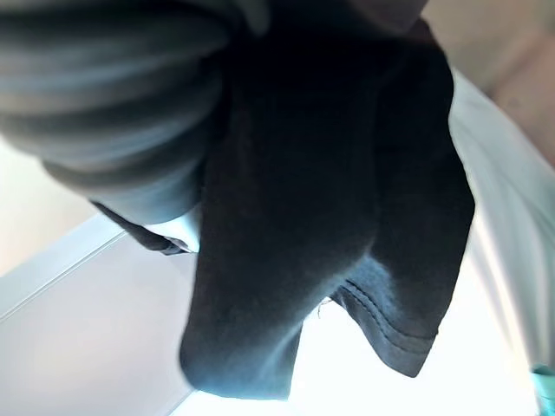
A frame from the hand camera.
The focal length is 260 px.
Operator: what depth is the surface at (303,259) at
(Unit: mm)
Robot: approximately 77 mm
